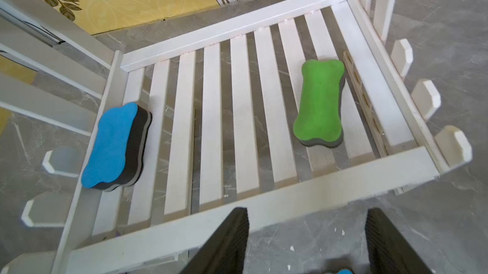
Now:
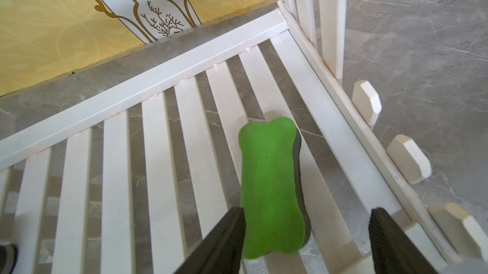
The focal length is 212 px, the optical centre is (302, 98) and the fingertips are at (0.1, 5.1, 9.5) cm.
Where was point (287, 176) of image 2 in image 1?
[333, 97]
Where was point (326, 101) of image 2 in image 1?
[369, 58]
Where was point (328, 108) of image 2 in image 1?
[369, 64]
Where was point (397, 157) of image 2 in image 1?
[417, 97]
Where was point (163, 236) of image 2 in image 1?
[241, 124]
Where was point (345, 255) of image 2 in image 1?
[364, 158]
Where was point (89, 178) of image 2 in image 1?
[194, 81]
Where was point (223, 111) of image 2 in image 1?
[289, 54]
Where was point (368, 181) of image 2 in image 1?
[391, 118]
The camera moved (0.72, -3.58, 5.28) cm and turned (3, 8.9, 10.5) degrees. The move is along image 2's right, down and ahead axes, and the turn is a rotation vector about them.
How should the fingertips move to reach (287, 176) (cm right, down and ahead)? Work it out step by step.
In image 1: (333, 97)
Lens distortion: small
With the camera's turn undone = (333, 97) rotated by (-3, -8.9, -10.5) degrees = (300, 105)
Shift in y = 105 − 176 = -71 px
Pixels from centre = 105 − 98 = 7 px
Depth = (focal length × move down − pixels from centre × move ahead) / shift = (212 × (-3.58) − 7 × 5.28) / (-71) = (-758.96 − 36.96) / (-71) = -795.92 / (-71) = 11.2 cm
Right of the camera ≈ -0.8 cm
Down from the camera ≈ 3.9 cm
From the fingertips = (right, down, depth) − fingertips = (-0.8, 3.9, 11.2) − (0.1, 5.1, 9.5) = (-0.9, -1.2, 1.7) cm
Between the fingers? no
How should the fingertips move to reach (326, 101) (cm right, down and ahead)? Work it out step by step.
In image 1: (369, 58)
Lens distortion: small, but non-square pixels can throw off triangulation
Depth by eye ≈ 16.2 cm
Right of the camera = (x − centre x) × depth / focal length = (326 − 302) × 16.2 / 212 = 1.8 cm
Down from the camera = (y − centre y) × depth / focal length = (101 − 98) × 16.2 / 212 = 0.2 cm
From the fingertips = (right, down, depth) − fingertips = (1.8, 0.2, 16.2) − (0.1, 5.1, 9.5) = (1.7, -4.9, 6.7) cm
Between the fingers? no
